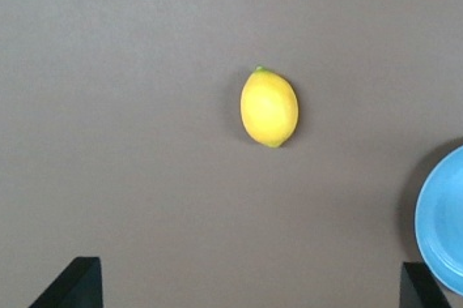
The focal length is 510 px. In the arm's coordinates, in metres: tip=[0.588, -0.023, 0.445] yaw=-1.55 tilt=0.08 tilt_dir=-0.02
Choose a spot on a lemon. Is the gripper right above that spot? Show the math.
Lemon: pixel (270, 102)
Where the gripper would land: (275, 146)
Gap right in the picture ≈ -0.004 m
Gap up in the picture ≈ 0.051 m
Picture right, in the arm's axes = (cos(yaw), sin(yaw)) = (cos(-1.55), sin(-1.55)) = (0.021, -1.000)
Picture up, in the arm's axes = (-sin(yaw), cos(yaw)) = (1.000, 0.021)
Move = gap right × picture right + gap up × picture up = -0.004 × (0.021, -1.000) + 0.051 × (1.000, 0.021) = (0.051, 0.005) m
New position = tip + move = (0.588, -0.023) + (0.051, 0.005) = (0.639, -0.018) m
Distance to move = √(0.051² + 0.005²) = 0.051 m
Lined up (within 0.02 m)? 0.051 ≥ 0.02, so no
